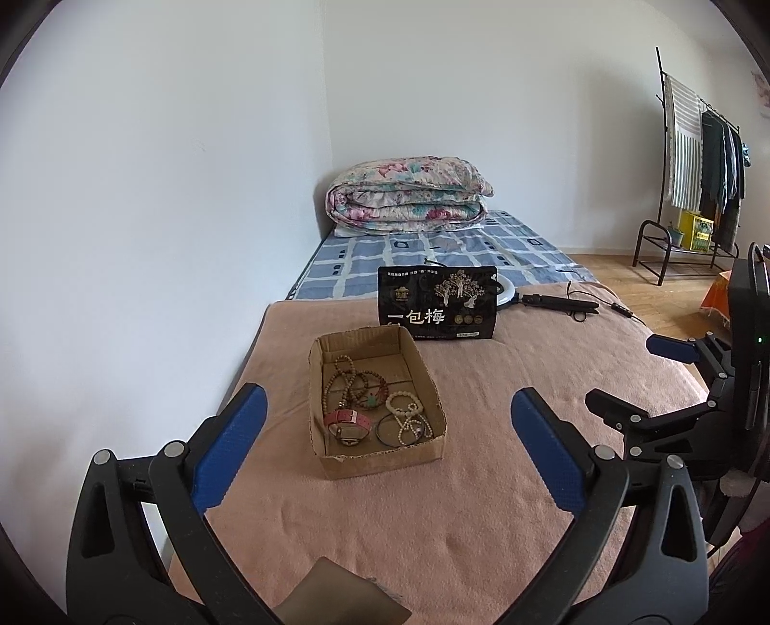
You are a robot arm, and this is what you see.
sensor-to-black snack pouch distance - 57.7 centimetres
width across the black snack pouch - 14.6 centimetres
distance from the shallow cardboard box at column 386, row 350 to the blue checked sheet at column 343, row 268 - 51.6 centimetres
the floral quilt at column 415, row 193 ↔ the black snack pouch at column 437, row 302 distance - 80.1 centimetres
real length of the black snack pouch - 23.4 centimetres
closer one (the shallow cardboard box at column 386, row 350, the blue checked sheet) - The shallow cardboard box
